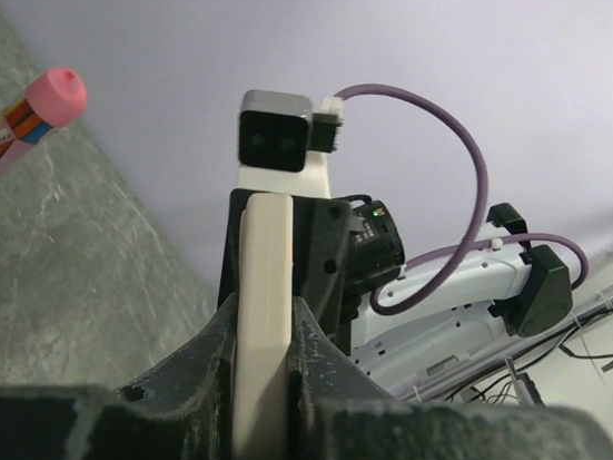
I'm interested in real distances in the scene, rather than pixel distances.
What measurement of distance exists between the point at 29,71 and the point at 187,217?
12.09 inches

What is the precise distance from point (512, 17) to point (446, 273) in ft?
1.760

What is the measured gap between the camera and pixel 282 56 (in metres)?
0.740

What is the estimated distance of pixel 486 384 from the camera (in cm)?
88.4

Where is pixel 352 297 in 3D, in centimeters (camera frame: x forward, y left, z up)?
(38.3, -3.6, -5.4)

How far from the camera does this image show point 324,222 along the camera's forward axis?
269 mm

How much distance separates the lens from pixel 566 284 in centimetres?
45.2

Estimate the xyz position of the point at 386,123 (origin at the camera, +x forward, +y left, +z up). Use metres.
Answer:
(0.769, -0.126, 0.168)

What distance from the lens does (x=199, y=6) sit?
71.9 cm

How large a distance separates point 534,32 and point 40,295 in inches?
30.72

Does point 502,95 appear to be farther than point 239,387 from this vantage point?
Yes

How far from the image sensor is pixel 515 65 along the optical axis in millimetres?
778

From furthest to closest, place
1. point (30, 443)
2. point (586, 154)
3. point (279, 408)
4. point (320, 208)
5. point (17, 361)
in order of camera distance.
point (586, 154) > point (17, 361) > point (320, 208) > point (279, 408) > point (30, 443)

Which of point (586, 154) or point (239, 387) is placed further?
point (586, 154)

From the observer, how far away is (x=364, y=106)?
29.91 inches

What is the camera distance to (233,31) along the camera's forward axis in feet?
2.394

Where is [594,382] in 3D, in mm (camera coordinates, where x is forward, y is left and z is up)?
(1081, -647, -343)

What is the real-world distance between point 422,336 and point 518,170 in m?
0.460

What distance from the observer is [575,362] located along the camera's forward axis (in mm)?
1058

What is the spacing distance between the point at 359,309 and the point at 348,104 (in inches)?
17.52

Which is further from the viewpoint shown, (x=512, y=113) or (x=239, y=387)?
(x=512, y=113)

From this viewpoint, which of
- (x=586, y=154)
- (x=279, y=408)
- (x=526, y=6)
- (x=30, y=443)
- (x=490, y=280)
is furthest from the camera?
(x=586, y=154)

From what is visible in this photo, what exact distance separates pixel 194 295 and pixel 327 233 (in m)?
0.491
